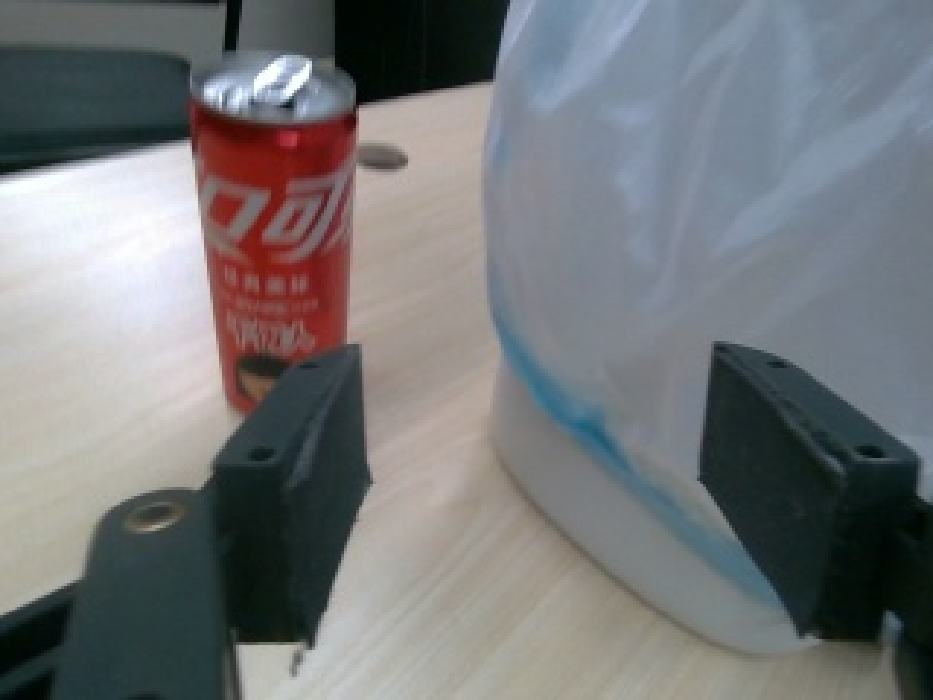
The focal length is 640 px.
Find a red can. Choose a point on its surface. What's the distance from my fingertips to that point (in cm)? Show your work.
Where the fingertips would meet: pixel (529, 392), depth ≈ 11.4 cm
Red can: pixel (278, 220), depth ≈ 22.0 cm
Forward = object depth - fingertip depth = 22.0 - 11.4 = 10.6 cm
Right of the fingertips ≈ -7.8 cm
Down from the fingertips ≈ -5.3 cm
Total distance = √(forward² + right² + down²) = √(10.6² + (-7.8)² + (-5.3)²) = 14.2 cm
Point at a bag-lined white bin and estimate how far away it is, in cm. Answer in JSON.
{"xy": [791, 220], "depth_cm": 13.0}
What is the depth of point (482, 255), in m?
0.427
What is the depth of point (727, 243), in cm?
14.0
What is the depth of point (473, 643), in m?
0.233
